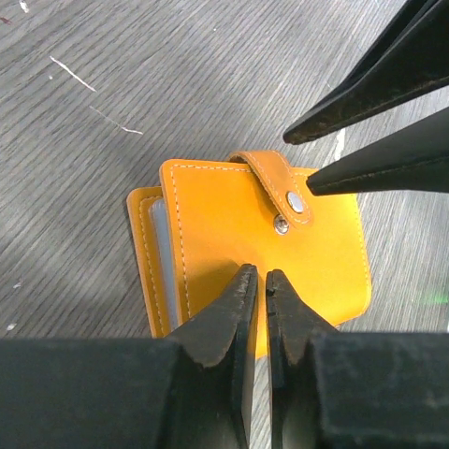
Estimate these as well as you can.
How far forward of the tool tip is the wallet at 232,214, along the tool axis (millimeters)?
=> Close to 18 millimeters.
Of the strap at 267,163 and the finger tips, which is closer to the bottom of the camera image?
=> The finger tips are closer to the bottom edge than the strap at 267,163.
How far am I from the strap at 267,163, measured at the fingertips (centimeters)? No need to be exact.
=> It's 5 centimeters.
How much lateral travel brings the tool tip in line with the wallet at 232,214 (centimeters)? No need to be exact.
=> 1 centimeter to the left.
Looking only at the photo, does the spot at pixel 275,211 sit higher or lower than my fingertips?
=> The spot at pixel 275,211 is higher in the photo.
